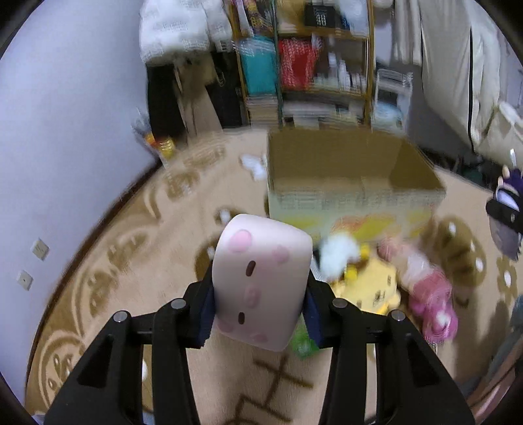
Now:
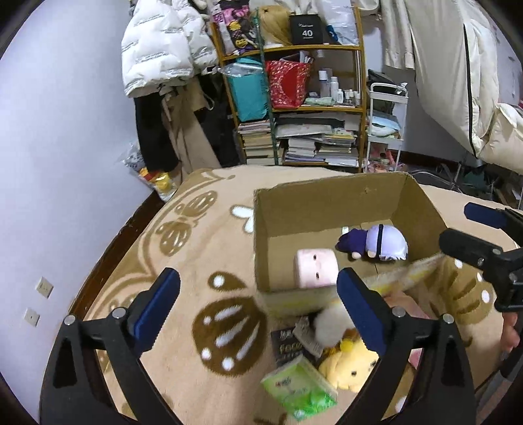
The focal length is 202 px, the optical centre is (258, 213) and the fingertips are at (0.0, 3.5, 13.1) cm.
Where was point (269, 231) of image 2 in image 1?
[277, 171]
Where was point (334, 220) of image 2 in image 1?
[337, 168]
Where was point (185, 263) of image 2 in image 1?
[192, 202]
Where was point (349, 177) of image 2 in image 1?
[353, 129]
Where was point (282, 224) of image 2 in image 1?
[290, 165]
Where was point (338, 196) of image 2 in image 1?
[341, 145]
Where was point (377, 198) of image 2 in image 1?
[377, 151]
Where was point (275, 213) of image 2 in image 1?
[283, 155]
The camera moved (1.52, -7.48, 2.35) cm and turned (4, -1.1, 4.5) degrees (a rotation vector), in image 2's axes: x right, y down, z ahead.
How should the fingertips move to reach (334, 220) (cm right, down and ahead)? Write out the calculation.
In image 1: (337, 168)
Lens distortion: too large to triangulate
Depth ≈ 31.6 cm
Right of the camera ≈ 12.4 cm
Down from the camera ≈ 1.2 cm
From the fingertips = (right, down, depth) − fingertips = (12.4, 1.2, 31.6) − (0.0, 3.5, 13.1) = (12.4, -2.3, 18.5) cm
Would the fingertips close on that exact spot? no
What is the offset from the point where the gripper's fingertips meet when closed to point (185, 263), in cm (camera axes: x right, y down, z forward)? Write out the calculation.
In image 1: (192, 202)
Lens distortion: too large to triangulate
Depth ≈ 32.5 cm
Right of the camera ≈ -12.6 cm
Down from the camera ≈ 8.6 cm
From the fingertips = (right, down, depth) − fingertips = (-12.6, 8.6, 32.5) − (0.0, 3.5, 13.1) = (-12.6, 5.1, 19.4) cm
Would the fingertips close on that exact spot? no
